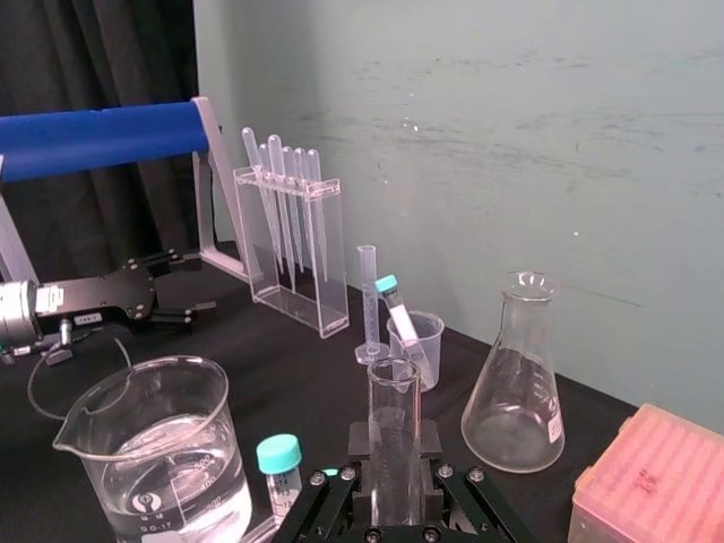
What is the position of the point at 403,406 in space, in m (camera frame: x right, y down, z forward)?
(0.012, 0.042, 0.145)

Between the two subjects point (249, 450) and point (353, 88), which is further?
point (353, 88)

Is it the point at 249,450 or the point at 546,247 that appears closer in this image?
the point at 249,450

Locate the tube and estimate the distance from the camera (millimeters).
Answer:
(391, 436), 146 millimeters

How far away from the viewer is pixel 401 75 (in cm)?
81.5

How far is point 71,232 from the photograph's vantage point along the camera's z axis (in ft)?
3.411

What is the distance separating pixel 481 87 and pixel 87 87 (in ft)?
2.633

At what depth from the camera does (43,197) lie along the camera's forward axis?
101.4 cm

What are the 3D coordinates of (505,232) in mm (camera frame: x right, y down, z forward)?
(237, -79, 760)

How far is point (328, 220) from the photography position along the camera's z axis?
512 millimetres

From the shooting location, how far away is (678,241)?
57.4 cm

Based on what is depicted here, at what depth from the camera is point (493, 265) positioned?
79.9cm

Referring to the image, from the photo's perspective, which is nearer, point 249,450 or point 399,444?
point 399,444

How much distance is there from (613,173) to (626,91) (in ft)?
0.343

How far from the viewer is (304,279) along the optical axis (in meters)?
0.703

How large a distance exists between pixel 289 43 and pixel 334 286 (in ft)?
2.421

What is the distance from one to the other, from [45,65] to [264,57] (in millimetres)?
466

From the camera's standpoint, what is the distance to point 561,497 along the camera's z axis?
0.335m
